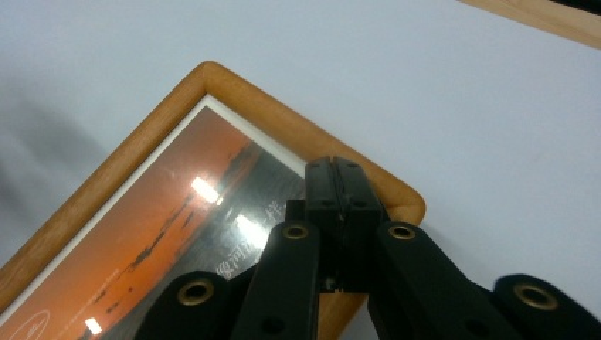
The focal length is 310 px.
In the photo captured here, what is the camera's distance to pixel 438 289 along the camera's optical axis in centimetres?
5.3

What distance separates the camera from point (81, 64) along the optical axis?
0.242 m

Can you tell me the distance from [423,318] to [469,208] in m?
0.138

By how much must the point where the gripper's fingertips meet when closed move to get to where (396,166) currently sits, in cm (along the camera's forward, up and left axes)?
(7.0, 0.8, -4.8)

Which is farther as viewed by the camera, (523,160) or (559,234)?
(523,160)

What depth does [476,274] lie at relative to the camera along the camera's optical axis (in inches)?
5.87

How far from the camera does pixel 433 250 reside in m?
0.066

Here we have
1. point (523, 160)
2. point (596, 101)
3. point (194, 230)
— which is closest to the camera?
point (194, 230)

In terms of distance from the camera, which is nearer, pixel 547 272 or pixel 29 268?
pixel 29 268

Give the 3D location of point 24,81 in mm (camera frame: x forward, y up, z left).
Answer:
(234, 67, 210)

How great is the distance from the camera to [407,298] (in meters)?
0.055

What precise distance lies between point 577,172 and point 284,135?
7.08 inches

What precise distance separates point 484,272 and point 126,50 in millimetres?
292

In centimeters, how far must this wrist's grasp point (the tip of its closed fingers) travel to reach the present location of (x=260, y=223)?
2.9

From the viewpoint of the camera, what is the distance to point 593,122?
195 mm

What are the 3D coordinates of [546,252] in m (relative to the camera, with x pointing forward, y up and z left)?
(0.153, -0.042, -0.123)

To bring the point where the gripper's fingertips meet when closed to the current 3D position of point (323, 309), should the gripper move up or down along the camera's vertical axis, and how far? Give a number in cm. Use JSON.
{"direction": "down", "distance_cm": 3.1}

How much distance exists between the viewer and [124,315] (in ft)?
0.309

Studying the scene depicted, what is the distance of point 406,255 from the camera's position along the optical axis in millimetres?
63

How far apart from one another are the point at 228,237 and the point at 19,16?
33.9 cm

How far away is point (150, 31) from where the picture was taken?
0.262m

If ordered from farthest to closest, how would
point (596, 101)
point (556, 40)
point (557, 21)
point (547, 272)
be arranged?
1. point (557, 21)
2. point (556, 40)
3. point (596, 101)
4. point (547, 272)

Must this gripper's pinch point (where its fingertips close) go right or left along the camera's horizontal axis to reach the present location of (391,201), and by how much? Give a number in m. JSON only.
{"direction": "right", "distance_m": 0.025}

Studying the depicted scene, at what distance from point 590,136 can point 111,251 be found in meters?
0.262

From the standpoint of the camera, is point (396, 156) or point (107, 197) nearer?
point (107, 197)

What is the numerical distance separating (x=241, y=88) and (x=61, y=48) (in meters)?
0.232

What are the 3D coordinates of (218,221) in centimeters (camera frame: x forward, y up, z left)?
(9.8, -1.7, 2.6)
